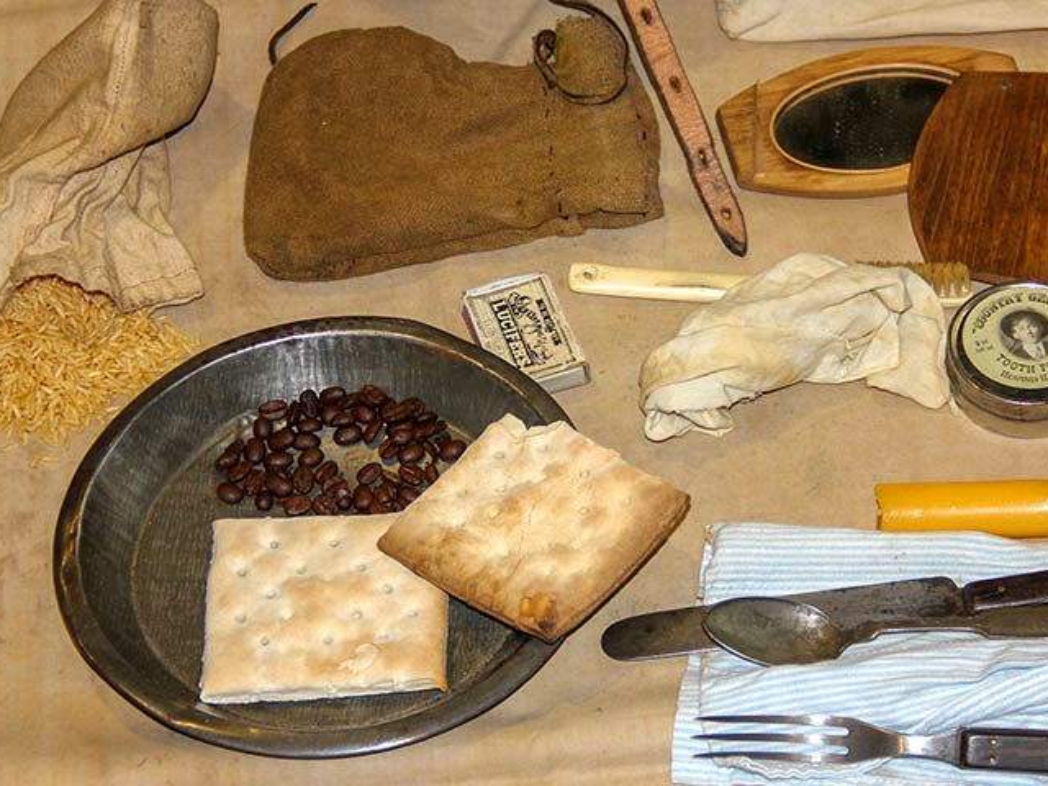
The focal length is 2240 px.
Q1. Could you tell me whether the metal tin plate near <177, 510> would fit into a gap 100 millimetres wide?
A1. no

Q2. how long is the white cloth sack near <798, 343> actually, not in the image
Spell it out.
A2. one hundred twenty-three millimetres

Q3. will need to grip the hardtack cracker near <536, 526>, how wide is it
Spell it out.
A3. eighty-five millimetres

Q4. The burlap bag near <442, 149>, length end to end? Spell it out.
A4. one hundred seventy-three millimetres

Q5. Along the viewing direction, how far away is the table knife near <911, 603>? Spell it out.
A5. eight hundred thirty-eight millimetres

